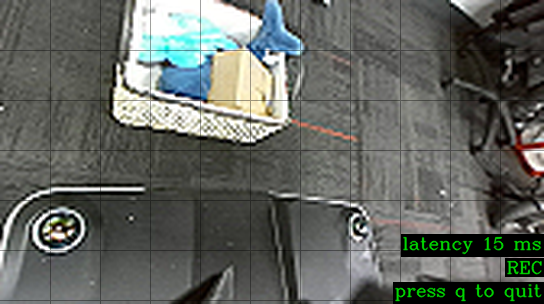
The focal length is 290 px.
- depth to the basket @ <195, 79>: 64.7 centimetres
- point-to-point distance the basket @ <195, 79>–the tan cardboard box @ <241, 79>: 10.2 centimetres
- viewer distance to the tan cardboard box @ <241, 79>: 63.9 centimetres
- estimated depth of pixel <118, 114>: 65.2 centimetres
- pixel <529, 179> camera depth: 195.5 centimetres
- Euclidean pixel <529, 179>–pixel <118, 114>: 248.9 centimetres
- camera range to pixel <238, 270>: 51.1 centimetres
